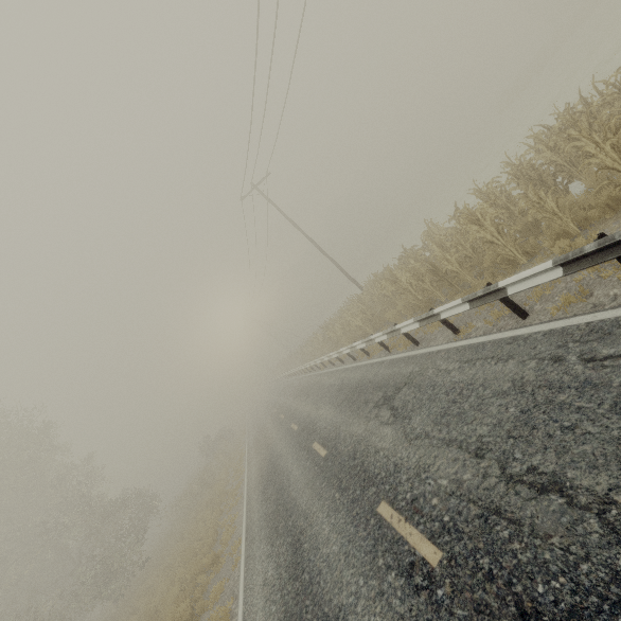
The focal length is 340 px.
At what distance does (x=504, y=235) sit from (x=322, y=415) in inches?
332

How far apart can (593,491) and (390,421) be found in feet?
14.9

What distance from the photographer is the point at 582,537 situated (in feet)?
8.78

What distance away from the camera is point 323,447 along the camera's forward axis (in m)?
9.81

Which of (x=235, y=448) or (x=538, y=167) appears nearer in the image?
(x=538, y=167)

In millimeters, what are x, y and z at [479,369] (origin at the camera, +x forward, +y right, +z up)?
(5856, 2927, -1026)

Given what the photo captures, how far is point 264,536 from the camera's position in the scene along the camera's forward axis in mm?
8993

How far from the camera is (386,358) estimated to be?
11.3 m

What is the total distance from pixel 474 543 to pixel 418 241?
32.8m

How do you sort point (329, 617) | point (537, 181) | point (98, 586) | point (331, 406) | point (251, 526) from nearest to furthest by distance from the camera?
point (329, 617) < point (537, 181) < point (251, 526) < point (331, 406) < point (98, 586)

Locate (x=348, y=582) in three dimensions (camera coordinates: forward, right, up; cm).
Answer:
(469, 53, -383)

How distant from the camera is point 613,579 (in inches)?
91.9

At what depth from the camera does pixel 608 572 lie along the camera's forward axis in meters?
2.38

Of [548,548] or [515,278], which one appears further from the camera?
[515,278]

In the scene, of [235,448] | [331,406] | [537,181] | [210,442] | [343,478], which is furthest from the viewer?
[210,442]

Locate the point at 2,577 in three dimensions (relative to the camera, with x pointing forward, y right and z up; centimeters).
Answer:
(2097, -1938, -1681)

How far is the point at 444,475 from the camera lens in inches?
180

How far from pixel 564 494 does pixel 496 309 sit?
459cm

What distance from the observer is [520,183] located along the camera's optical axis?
8.86m

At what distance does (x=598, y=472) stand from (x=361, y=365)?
34.9 ft

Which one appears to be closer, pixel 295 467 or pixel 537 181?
pixel 537 181
